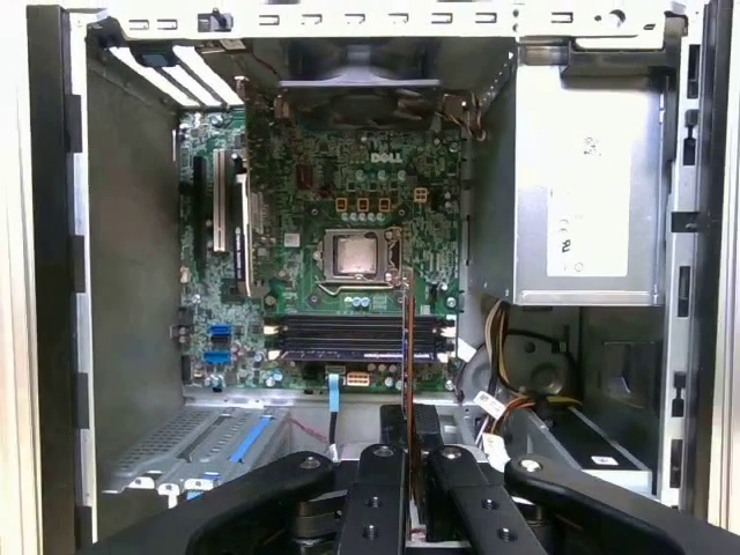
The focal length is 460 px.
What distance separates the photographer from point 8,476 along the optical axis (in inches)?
9.88

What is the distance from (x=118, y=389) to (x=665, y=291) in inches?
13.66

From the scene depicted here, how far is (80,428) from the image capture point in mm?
254

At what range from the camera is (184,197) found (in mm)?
397

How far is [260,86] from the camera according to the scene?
0.338 m

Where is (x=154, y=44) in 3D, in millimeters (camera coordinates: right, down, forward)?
(-122, -134, 255)

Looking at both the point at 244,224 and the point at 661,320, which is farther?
the point at 244,224

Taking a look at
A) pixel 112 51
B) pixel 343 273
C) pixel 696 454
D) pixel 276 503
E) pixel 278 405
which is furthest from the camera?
pixel 278 405

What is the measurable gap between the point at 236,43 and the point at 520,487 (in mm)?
249

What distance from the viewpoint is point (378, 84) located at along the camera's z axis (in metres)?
0.246

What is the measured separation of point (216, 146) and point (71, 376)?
22.5cm

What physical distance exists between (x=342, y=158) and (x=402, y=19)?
16.9cm

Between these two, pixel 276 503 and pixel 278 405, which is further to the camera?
pixel 278 405

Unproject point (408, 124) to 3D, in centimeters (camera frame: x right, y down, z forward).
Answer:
(2.7, -11.2, 32.3)

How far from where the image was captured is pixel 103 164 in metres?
0.299

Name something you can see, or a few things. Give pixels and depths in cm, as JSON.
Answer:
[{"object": "processor", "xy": [355, 254], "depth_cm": 39.0}, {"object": "green motherboard", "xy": [347, 208], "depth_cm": 39.1}]

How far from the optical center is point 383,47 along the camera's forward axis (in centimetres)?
24.4

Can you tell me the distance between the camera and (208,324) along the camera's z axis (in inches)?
15.85
